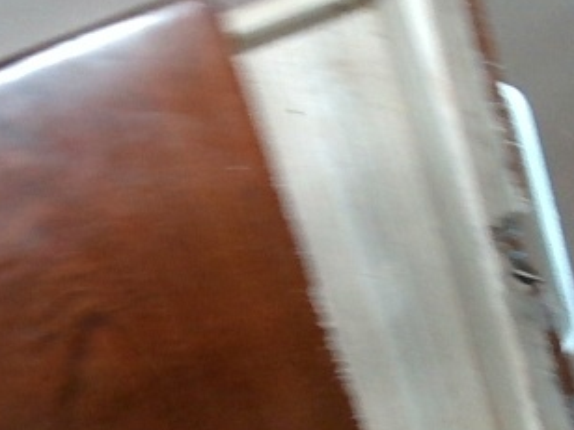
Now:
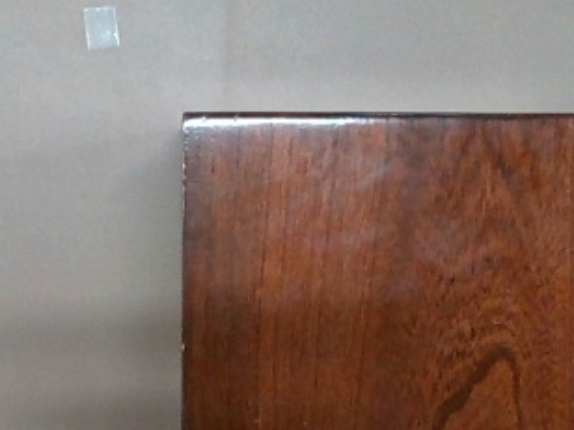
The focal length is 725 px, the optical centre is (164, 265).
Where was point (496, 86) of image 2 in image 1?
[118, 7]
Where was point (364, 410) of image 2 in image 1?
out of view
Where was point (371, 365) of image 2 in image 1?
out of view
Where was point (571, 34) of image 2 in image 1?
out of view
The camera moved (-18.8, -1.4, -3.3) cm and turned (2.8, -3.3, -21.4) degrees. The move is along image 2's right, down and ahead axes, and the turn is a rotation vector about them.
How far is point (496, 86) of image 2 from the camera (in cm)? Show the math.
Match in image 1: (118, 7)
Lens distortion: small
Corrected for the turn = (118, 7) rotated by (-2.8, 3.3, 21.4) degrees = (249, 54)
Shift in x = 249 − 496 = -247 px
Pixels from centre = 249 − 164 = 85 px
Depth = (focal length × move right − pixels from centre × move ahead) / shift = (725 × (-18.8) − 85 × (-3.3)) / (-247) = (-13630 − (-280.5)) / (-247) = -13349.5 / (-247) = 54.0 cm
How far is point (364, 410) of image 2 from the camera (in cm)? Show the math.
Match in image 1: out of view, so can't triangulate
Depth ≈ 35.7 cm
